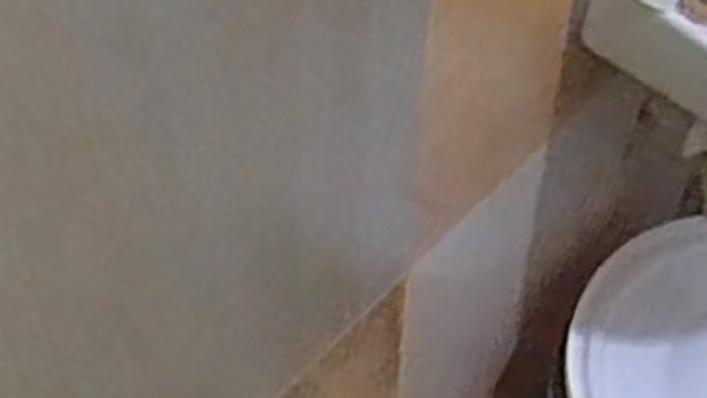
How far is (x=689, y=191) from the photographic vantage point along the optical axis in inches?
46.72

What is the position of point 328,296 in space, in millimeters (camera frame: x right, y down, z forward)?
(-19, 75, 896)

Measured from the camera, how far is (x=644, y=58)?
29.90 inches

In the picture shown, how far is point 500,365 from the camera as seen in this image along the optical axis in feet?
4.57

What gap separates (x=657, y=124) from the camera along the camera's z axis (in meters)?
1.10

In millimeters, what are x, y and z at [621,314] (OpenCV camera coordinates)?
(304, 131, 1292)

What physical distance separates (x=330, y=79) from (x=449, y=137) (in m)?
0.16

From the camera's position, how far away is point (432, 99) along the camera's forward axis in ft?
2.36

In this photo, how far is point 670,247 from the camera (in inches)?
48.77

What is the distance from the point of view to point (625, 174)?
46.32 inches

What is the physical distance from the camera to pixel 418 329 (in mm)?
1351

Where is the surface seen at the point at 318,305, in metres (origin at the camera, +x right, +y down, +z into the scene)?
(-0.026, 0.083, 0.905)

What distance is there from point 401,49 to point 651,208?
631 millimetres

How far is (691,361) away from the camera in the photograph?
1158mm
